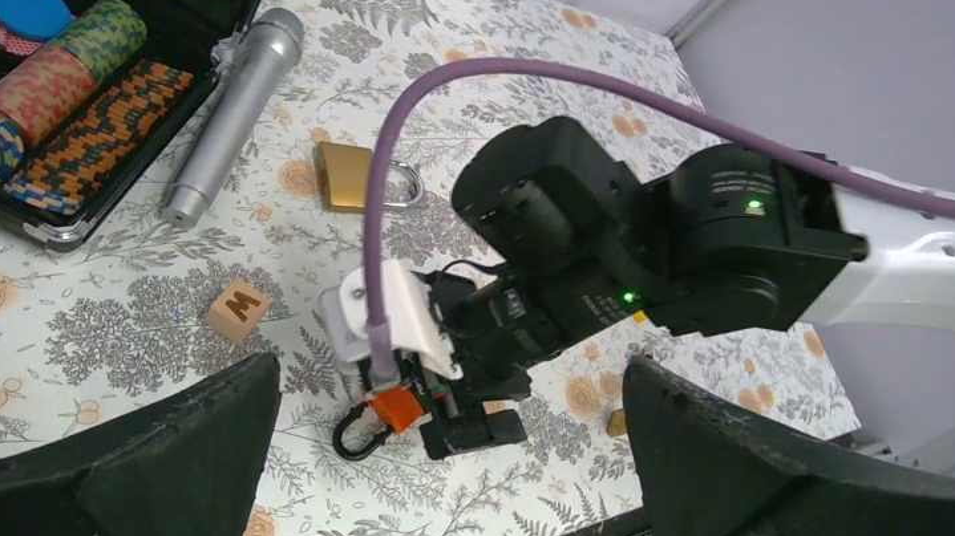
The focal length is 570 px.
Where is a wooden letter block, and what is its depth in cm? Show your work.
Position in the image: (238, 308)
Edge pixels: (220, 333), (253, 287)
Size in pixels = sqrt((253 - 220)^2 + (333 - 287)^2) = 57 px
True size ≈ 3.9 cm
Distance = focal length * true size / size in pixels = 570 * 3.9 / 57 = 39.0 cm
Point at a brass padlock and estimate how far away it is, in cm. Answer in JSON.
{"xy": [347, 175], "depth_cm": 49.8}
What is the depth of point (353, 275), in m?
0.280
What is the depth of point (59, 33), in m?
0.397
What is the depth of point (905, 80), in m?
0.752
